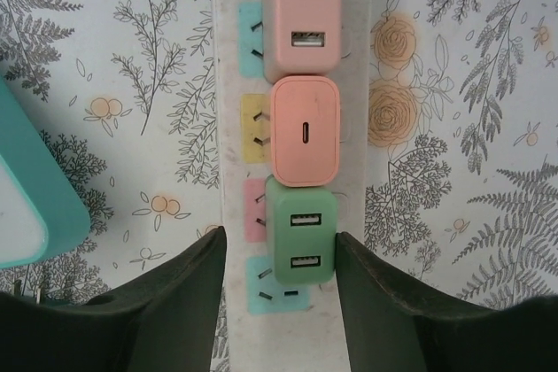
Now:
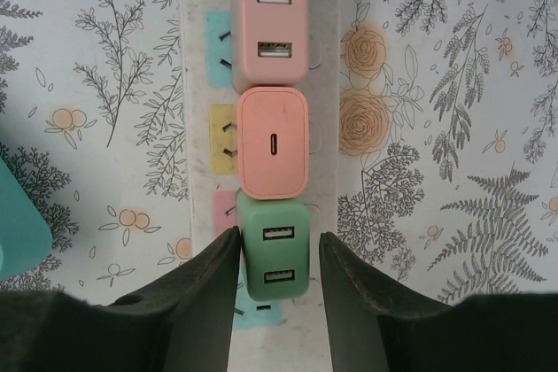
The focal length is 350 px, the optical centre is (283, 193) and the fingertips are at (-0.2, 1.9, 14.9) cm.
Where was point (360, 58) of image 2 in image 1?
[389, 48]
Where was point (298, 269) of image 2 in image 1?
[324, 256]
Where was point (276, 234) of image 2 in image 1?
[303, 221]
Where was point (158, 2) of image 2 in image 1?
out of view
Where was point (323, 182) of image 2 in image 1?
[351, 172]
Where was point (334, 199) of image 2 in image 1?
[362, 188]
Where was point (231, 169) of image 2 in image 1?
[261, 158]
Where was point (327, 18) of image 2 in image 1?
[358, 6]
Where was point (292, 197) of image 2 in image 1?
[322, 184]
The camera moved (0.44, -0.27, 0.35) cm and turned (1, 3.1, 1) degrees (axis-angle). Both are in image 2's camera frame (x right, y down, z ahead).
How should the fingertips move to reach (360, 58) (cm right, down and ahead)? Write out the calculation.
Match in image 1: (389, 48)
Lens distortion: small
With the camera's turn undone = (389, 48) rotated by (-1, -3.1, -1) degrees = (366, 56)
Shift in x = 366 - 360 = 6 px, too small to triangulate
Depth by eye ~ 20.7 cm
Right of the camera = (x - centre x) * depth / focal length = (360 - 283) * 20.7 / 350 = 4.6 cm
Down from the camera = (y - centre y) * depth / focal length = (58 - 193) * 20.7 / 350 = -8.0 cm
From the fingertips = (right, down, depth) - fingertips = (4.6, -8.0, 20.7) - (-0.2, 1.9, 14.9) = (4.8, -9.9, 5.8) cm
Between the fingers? no
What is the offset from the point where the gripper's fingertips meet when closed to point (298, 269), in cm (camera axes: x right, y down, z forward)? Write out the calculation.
Match in image 1: (324, 256)
Lens distortion: small
With the camera's turn undone = (324, 256) rotated by (-1, -3.1, -1) degrees = (306, 261)
Shift in x = 306 - 298 = 8 px, too small to triangulate
Depth by eye ~ 14.0 cm
Right of the camera = (x - centre x) * depth / focal length = (298 - 283) * 14.0 / 350 = 0.6 cm
Down from the camera = (y - centre y) * depth / focal length = (269 - 193) * 14.0 / 350 = 3.0 cm
From the fingertips = (right, down, depth) - fingertips = (0.6, 3.0, 14.0) - (-0.2, 1.9, 14.9) = (0.8, 1.1, -0.9) cm
Between the fingers? yes
